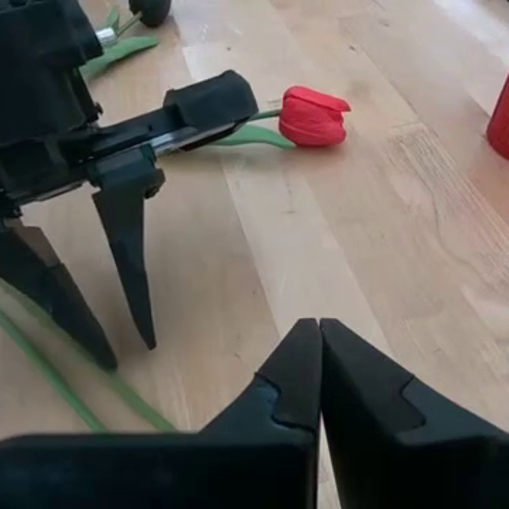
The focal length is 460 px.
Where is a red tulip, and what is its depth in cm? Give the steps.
Position in the image: (313, 116)
Edges: (281, 112), (342, 122)
Size in the image = √((342 - 281)² + (122 - 112)²) = 62 px
True size ≈ 3.9 cm
Distance = focal length × true size / size in the image = 460 × 3.9 / 62 = 28.9 cm
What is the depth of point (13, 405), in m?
0.20
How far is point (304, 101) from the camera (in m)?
0.28
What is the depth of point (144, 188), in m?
0.18
